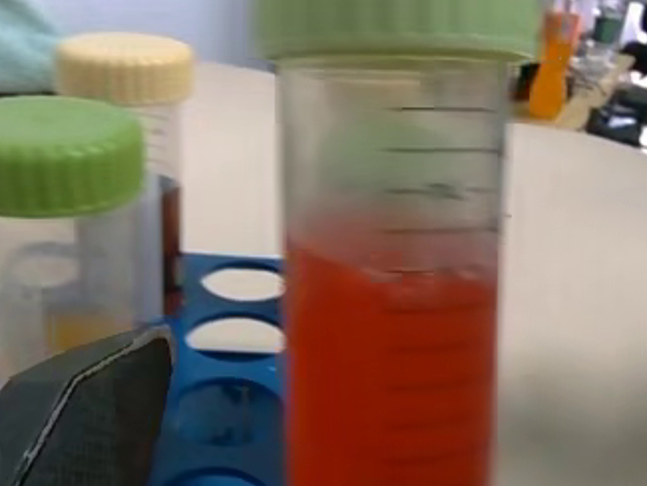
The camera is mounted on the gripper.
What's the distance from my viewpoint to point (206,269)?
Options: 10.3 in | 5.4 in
10.3 in
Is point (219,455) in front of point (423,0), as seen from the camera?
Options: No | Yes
No
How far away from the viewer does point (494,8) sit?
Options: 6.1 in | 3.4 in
3.4 in
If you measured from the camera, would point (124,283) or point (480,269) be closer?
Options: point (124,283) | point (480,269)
point (480,269)
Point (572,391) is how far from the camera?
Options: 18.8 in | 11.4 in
11.4 in
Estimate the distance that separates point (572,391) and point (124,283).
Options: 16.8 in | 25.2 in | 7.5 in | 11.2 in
7.5 in
